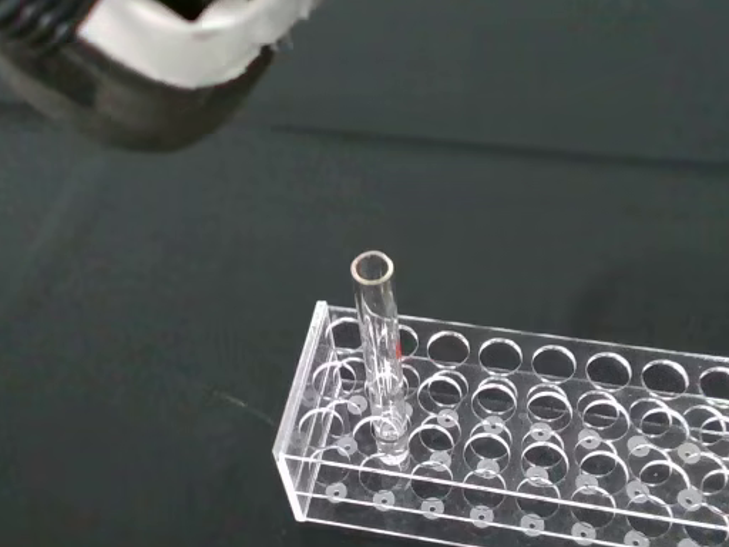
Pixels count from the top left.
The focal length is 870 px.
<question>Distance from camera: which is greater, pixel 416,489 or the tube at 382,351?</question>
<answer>pixel 416,489</answer>
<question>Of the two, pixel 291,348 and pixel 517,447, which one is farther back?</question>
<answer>pixel 291,348</answer>
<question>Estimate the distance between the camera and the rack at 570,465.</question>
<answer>391 mm</answer>
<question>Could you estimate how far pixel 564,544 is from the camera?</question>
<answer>399 mm</answer>
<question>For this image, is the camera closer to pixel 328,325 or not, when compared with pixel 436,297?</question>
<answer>yes</answer>
